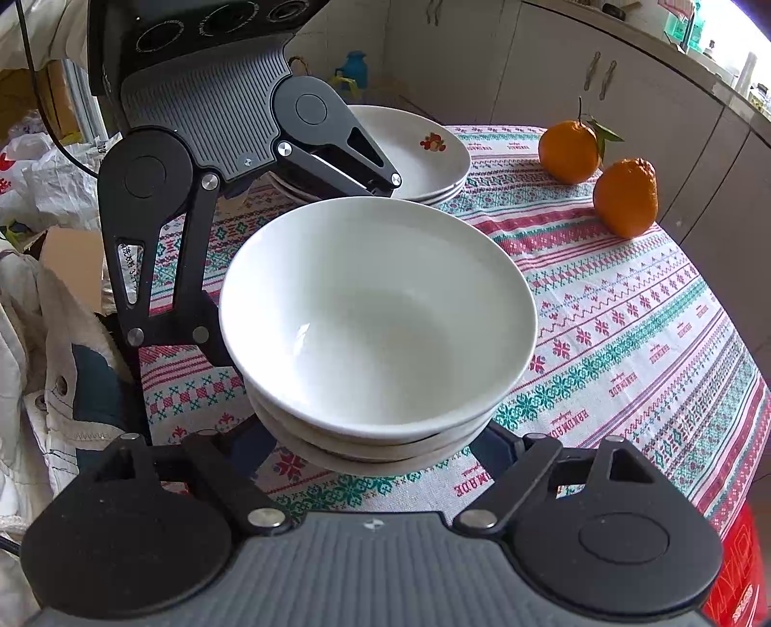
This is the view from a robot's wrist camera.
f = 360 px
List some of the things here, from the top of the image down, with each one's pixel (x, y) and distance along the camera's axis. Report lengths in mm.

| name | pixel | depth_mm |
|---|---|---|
| blue plastic bottle | [355, 68] | 1352 |
| orange fruit | [568, 150] | 337 |
| white plate | [430, 161] | 319 |
| orange fruit | [625, 196] | 290 |
| cardboard box | [76, 257] | 579 |
| white plate | [361, 450] | 93 |
| white plate | [316, 456] | 99 |

